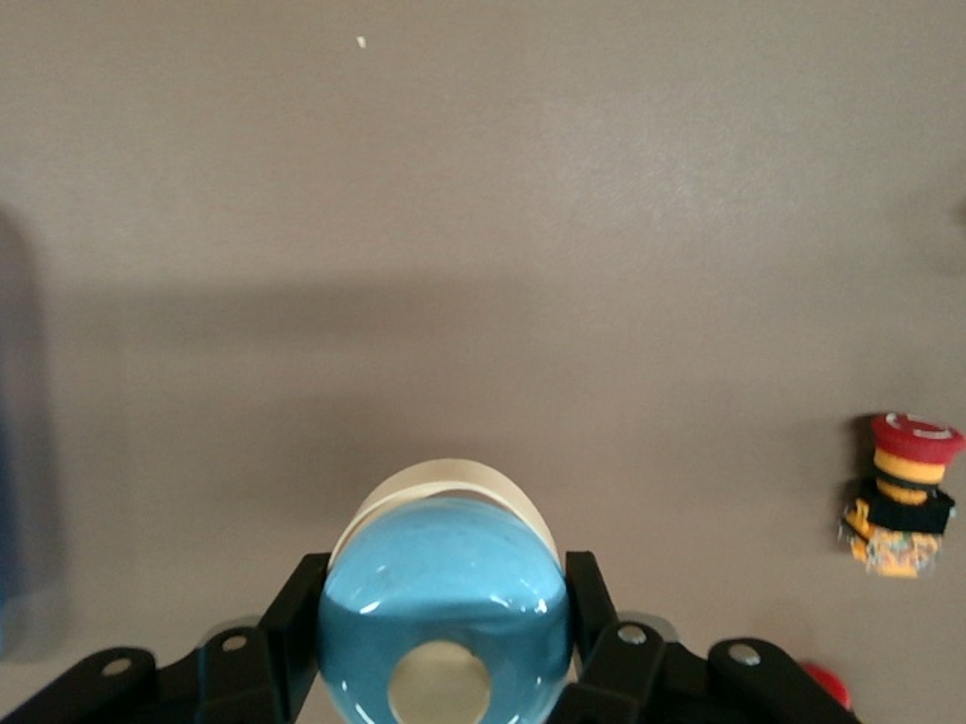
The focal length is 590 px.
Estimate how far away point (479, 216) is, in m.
0.284
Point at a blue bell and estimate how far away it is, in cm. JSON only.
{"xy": [446, 613], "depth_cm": 11.4}
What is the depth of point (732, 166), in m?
0.278
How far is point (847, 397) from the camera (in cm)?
30.1
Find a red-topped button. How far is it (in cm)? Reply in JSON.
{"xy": [903, 493], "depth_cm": 28.5}
